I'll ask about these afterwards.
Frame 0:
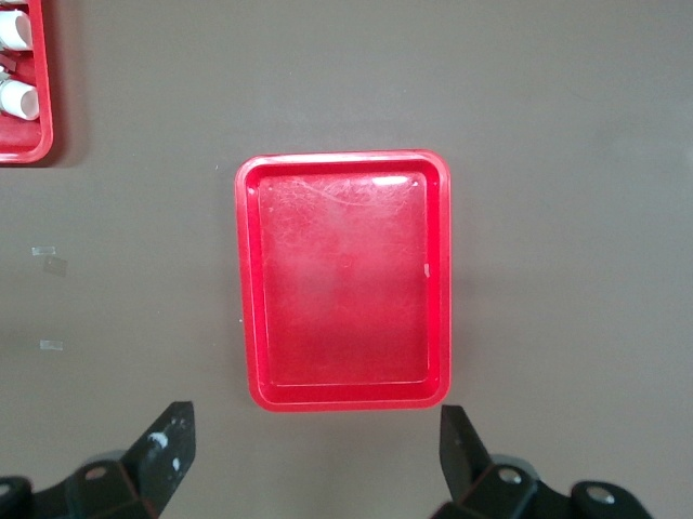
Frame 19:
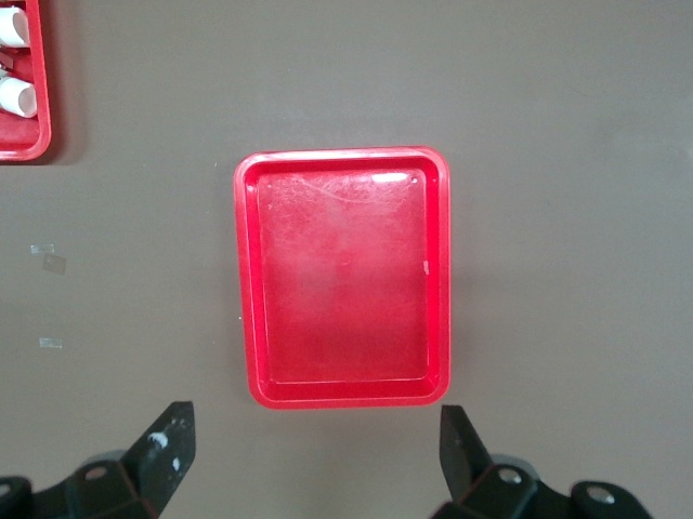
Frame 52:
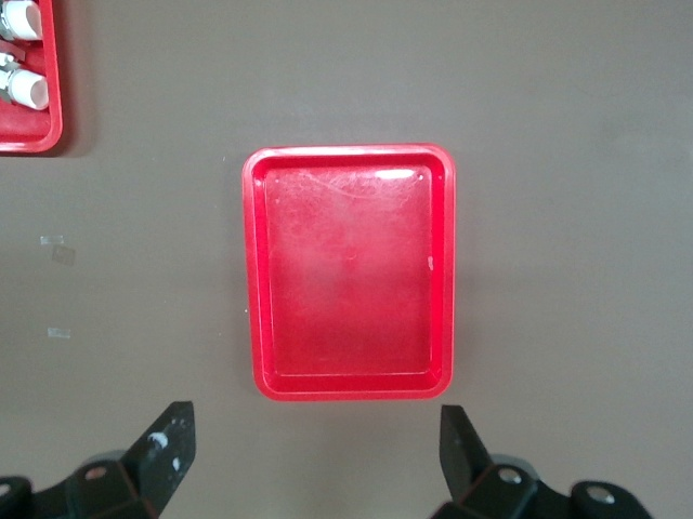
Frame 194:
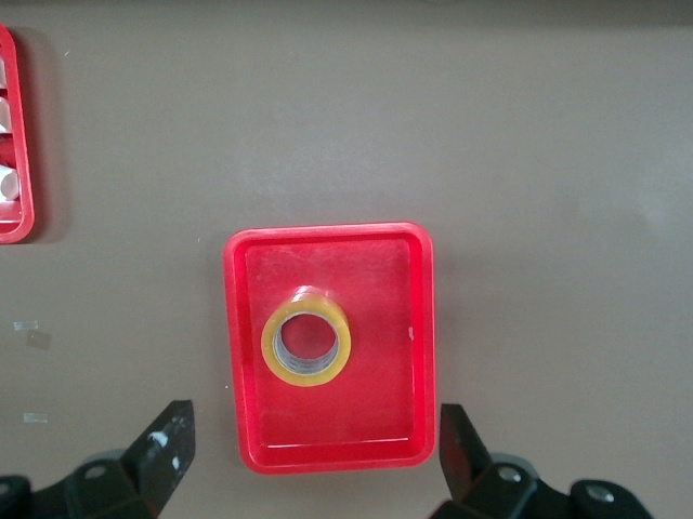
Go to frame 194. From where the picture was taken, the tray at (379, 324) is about 57.3 centimetres away.
